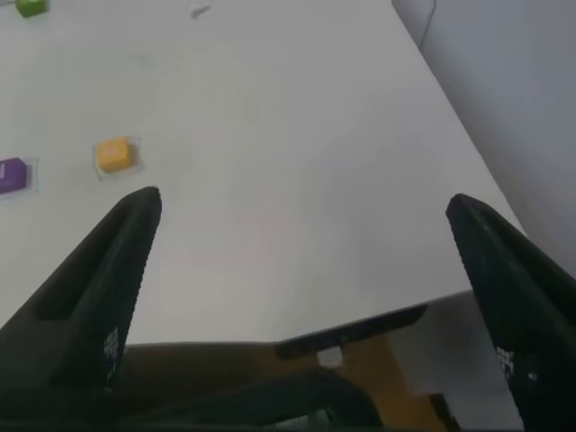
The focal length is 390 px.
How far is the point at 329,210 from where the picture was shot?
37.3 centimetres

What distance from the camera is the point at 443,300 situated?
340mm

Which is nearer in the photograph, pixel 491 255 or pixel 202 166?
pixel 491 255

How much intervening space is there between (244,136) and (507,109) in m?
0.26

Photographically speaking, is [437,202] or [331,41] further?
[331,41]

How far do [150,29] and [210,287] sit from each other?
13.75 inches

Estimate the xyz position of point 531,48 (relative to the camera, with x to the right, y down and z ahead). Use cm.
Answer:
(21.1, -14.5, 34.5)

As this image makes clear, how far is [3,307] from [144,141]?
205mm

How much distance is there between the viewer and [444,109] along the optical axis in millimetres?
427

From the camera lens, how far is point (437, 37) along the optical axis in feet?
1.52

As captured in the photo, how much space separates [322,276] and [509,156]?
0.755 feet

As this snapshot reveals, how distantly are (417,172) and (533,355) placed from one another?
1.063 ft

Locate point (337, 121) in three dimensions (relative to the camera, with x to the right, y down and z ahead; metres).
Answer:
(0.053, -0.100, 0.420)

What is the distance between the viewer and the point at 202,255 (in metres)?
0.35

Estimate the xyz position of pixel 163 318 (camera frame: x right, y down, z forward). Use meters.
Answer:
(-0.106, 0.088, 0.327)

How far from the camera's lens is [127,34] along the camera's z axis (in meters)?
0.48

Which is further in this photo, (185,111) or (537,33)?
(185,111)

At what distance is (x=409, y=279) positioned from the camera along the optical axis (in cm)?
34.2

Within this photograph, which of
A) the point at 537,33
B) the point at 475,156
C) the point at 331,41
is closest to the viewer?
the point at 537,33

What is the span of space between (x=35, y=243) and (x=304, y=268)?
25.5 cm

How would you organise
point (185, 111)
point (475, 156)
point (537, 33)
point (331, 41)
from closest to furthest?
point (537, 33) < point (475, 156) < point (185, 111) < point (331, 41)

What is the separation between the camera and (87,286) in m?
0.08

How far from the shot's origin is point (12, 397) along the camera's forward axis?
2.35 inches
